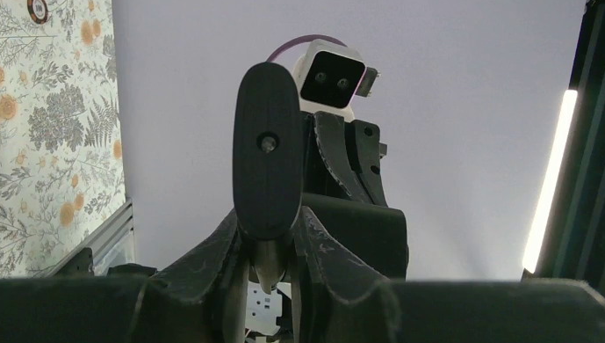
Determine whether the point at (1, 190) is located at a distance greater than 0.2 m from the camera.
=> yes
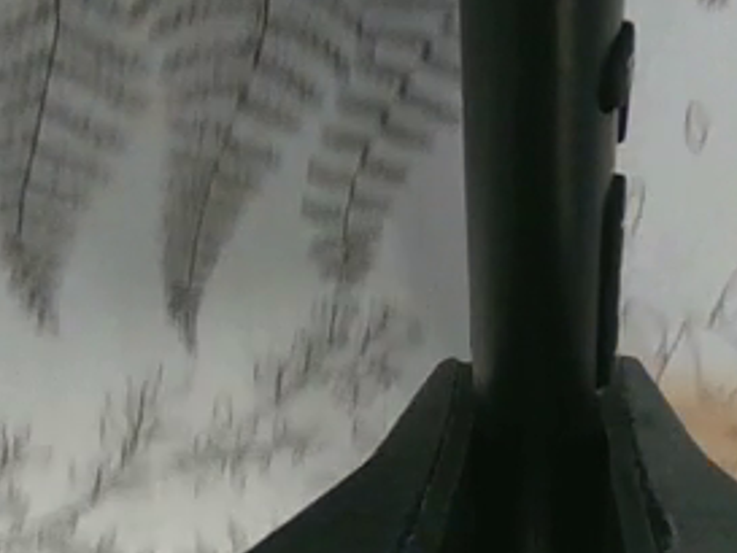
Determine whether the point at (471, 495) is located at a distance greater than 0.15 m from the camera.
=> no
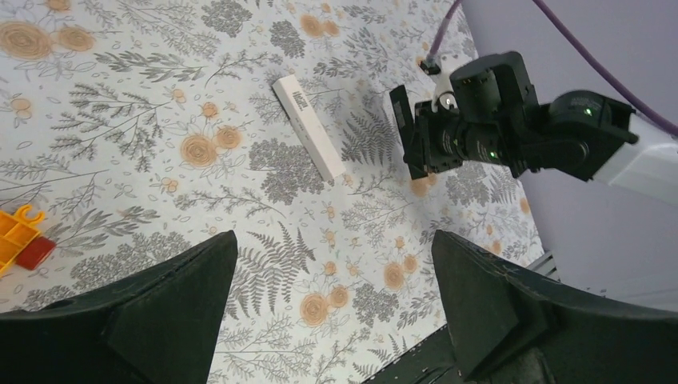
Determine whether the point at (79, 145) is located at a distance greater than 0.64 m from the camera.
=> no
